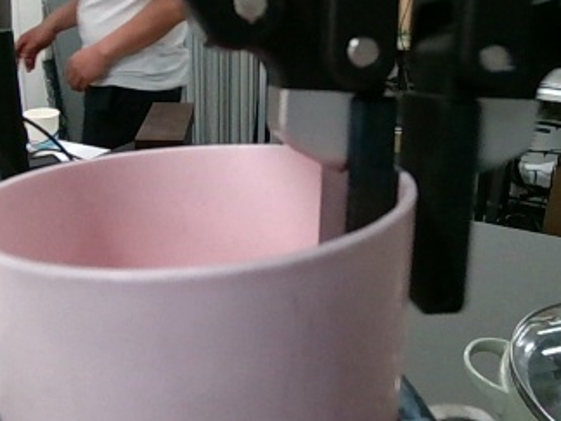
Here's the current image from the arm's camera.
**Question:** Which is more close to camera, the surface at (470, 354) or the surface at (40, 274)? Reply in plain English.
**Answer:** The surface at (40, 274) is in front.

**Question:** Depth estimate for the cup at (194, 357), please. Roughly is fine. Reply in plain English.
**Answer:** It's roughly 81 mm from the lens.

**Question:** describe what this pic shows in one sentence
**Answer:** A black gripper has one finger inside the rim of a large pink cup-like container, with a glass-lidded pot at the lower right and a person in a white shirt in the background.

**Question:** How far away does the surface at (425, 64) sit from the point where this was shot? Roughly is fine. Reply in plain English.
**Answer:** Approximately 127 mm.

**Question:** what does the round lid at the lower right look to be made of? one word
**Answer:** Glass

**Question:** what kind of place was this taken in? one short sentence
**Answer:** It looks like an indoor workspace or lab with a grey work surface.

